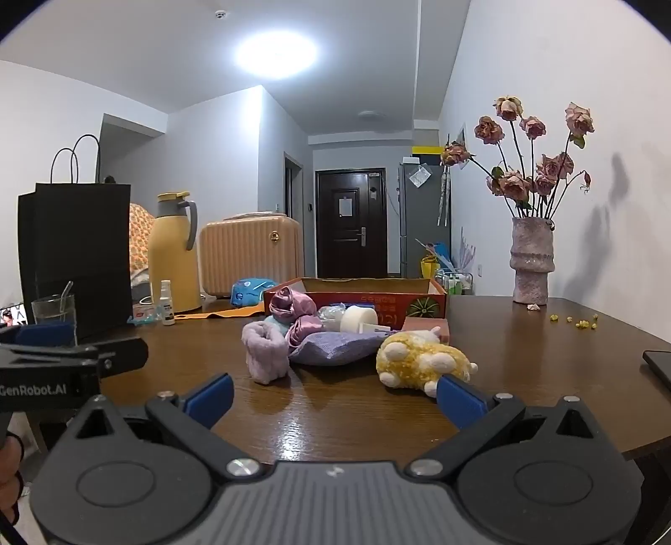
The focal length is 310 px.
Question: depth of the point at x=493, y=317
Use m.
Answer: Close to 0.630 m.

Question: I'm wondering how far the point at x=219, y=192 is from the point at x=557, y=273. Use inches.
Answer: Somewhere around 123.2 in.

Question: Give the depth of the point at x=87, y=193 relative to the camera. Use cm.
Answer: Roughly 46.0 cm from the viewpoint.

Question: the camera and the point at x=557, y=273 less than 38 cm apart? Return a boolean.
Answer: False

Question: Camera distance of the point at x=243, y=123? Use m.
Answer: About 2.863 m from the camera.

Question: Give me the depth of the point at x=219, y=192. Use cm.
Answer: The point at x=219, y=192 sits about 302.8 cm away.

